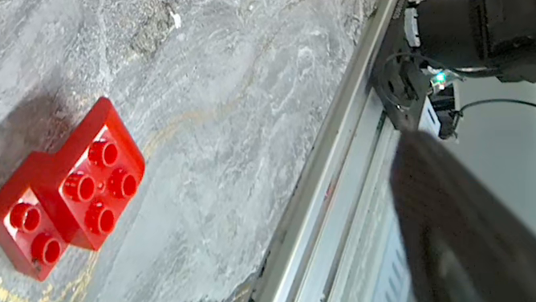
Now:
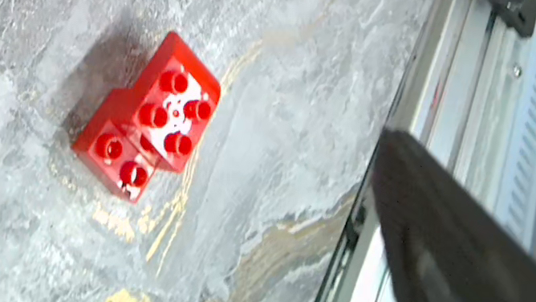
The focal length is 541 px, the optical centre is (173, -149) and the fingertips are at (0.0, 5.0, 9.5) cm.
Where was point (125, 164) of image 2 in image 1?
[39, 236]
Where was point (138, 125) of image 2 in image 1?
[61, 195]
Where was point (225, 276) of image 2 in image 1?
out of view
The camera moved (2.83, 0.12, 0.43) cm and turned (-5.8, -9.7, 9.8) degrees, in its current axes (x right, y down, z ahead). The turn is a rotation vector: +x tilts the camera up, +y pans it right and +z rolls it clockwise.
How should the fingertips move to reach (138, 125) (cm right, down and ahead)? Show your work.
Match in image 1: (61, 195)
Lens distortion: small
With the camera's turn undone = (61, 195) rotated by (5.8, 9.7, -9.8) degrees = (209, 125)
Parallax in x = 209 − 138 = 71 px
Pixels from centre = 209 − 173 = 36 px
Depth = (focal length × move right − pixels from centre × move ahead) / parallax = (541 × 2.83 − 36 × 0.43) / 71 = (1531.03 − 15.48) / 71 = 1515.55 / 71 = 21.3 cm
Right of the camera ≈ -1.4 cm
Down from the camera ≈ 10.1 cm
Offset = (right, down, depth) − fingertips = (-1.4, 10.1, 21.3) − (0.0, 5.0, 9.5) = (-1.4, 5.1, 11.8) cm
Between the fingers? no
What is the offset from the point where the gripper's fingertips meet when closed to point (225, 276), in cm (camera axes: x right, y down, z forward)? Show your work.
Match in image 1: out of view, so can't triangulate
Estimated depth ≈ 26.0 cm
Right of the camera ≈ 2.5 cm
Down from the camera ≈ 19.1 cm
Offset = (right, down, depth) − fingertips = (2.5, 19.1, 26.0) − (0.0, 5.0, 9.5) = (2.5, 14.1, 16.5) cm
Between the fingers? no
